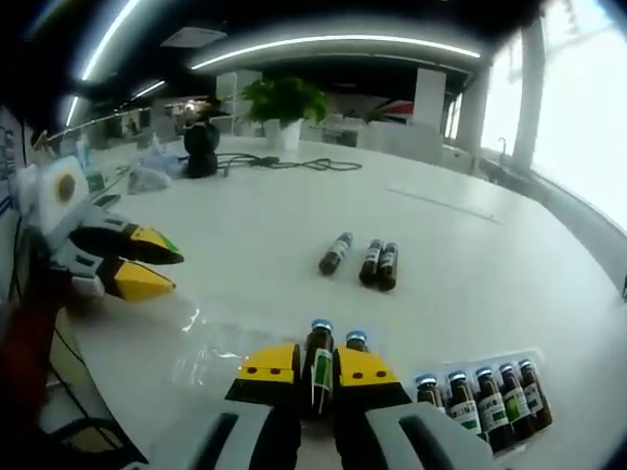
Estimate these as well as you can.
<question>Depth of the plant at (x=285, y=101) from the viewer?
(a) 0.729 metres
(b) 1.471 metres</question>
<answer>a</answer>
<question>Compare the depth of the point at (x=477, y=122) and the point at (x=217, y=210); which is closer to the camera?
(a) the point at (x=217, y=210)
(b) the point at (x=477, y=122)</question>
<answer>a</answer>
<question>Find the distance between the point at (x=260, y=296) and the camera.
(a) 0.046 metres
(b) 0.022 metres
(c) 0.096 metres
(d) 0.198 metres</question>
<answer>d</answer>
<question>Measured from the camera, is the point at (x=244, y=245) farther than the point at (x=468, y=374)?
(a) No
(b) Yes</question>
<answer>b</answer>
